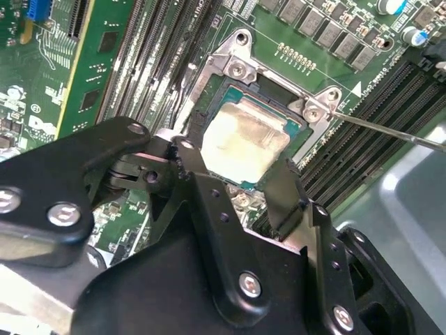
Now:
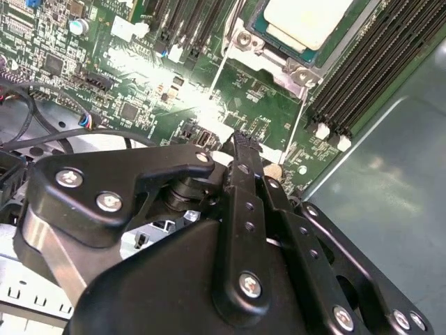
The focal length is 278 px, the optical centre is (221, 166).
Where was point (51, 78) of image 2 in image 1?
out of view
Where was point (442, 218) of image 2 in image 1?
hidden
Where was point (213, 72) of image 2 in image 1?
hidden
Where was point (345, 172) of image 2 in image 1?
hidden
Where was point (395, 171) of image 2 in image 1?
hidden
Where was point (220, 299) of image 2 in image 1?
on the gripper
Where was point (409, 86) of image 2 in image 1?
[355, 211]
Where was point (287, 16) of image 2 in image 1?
[221, 154]
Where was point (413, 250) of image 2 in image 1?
out of view
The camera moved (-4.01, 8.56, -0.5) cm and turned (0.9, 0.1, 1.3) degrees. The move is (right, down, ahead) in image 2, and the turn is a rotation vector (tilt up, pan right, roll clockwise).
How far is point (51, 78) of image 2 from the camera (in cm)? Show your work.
In image 1: out of view, so can't triangulate
Estimated depth ≈ 19.6 cm
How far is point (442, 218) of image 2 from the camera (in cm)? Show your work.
In image 1: hidden, so can't triangulate
Estimated depth ≈ 24.1 cm
